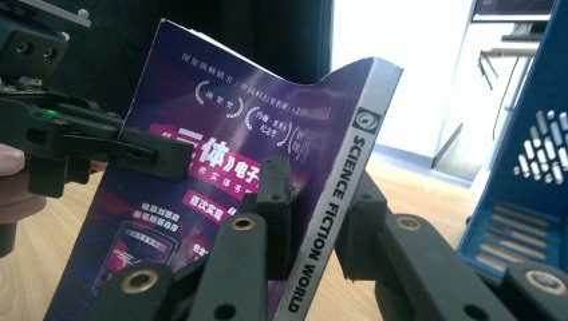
* **the cover at (221, 134) depth estimate:** 17.8 cm
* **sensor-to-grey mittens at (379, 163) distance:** not found
